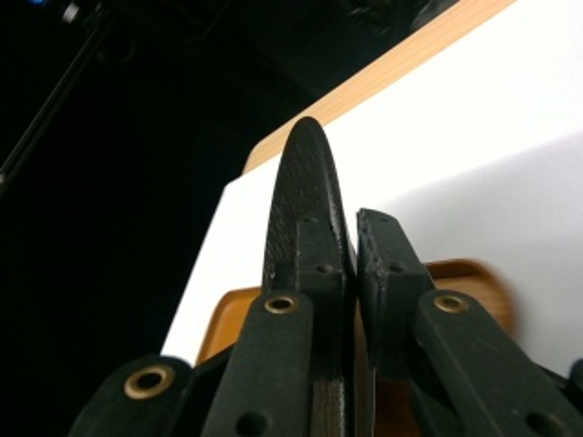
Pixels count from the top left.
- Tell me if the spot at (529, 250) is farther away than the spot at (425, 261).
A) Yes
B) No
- B
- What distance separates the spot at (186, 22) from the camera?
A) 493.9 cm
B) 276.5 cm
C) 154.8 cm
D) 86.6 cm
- C
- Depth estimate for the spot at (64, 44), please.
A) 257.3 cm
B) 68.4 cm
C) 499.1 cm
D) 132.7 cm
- D
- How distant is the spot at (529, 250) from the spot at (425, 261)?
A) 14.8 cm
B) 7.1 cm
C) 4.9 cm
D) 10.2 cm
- B
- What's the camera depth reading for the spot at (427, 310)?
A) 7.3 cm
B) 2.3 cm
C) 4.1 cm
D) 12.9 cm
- A
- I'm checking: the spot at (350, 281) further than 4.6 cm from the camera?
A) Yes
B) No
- A
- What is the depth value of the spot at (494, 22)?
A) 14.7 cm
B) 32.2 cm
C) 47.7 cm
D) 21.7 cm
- B
